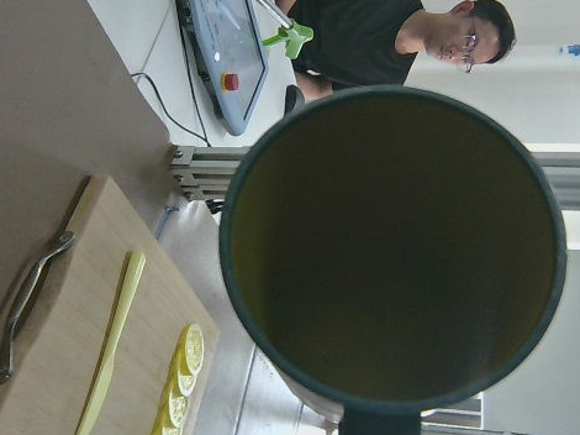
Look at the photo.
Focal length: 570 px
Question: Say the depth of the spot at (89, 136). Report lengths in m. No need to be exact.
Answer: approx. 0.50 m

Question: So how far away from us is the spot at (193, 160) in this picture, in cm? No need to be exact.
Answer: approx. 63 cm

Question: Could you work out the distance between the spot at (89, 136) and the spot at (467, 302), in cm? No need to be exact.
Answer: approx. 41 cm

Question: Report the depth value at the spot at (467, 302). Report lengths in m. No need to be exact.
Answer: approx. 0.16 m

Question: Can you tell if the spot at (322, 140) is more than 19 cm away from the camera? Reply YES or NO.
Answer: NO

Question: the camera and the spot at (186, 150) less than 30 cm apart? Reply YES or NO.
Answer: NO

